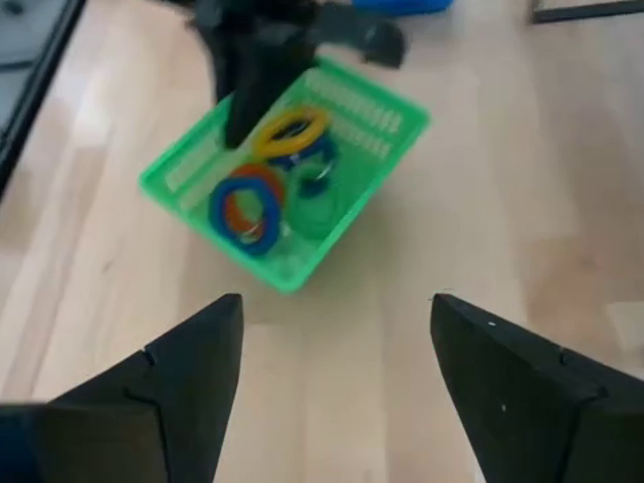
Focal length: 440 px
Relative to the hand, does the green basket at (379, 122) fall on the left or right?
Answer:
right
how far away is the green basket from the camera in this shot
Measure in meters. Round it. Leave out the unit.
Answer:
0.28
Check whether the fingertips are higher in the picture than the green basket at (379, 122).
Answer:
no
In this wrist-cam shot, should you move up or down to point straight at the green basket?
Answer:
up
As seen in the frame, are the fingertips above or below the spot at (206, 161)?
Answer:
below
